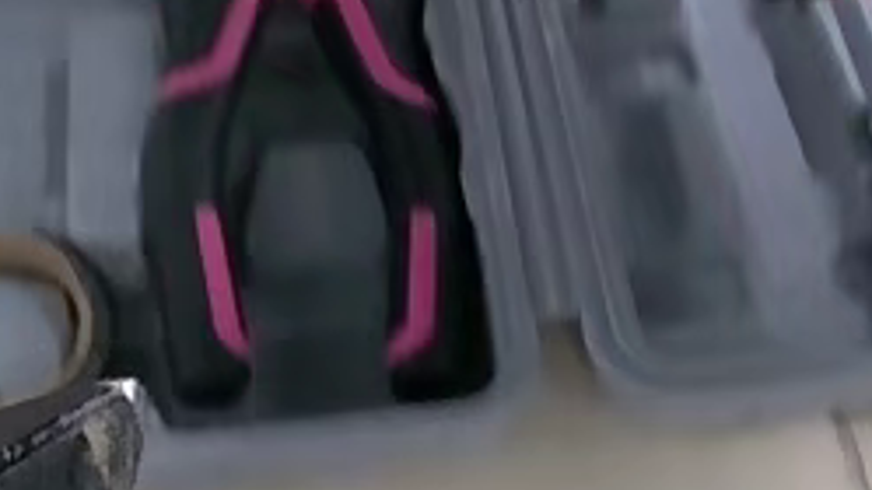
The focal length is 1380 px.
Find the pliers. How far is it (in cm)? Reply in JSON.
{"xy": [288, 19], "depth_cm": 25.9}
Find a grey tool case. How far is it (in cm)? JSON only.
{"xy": [677, 187], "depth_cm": 24.8}
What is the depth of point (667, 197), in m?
0.25
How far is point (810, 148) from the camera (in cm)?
25.6
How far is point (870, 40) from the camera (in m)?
0.26
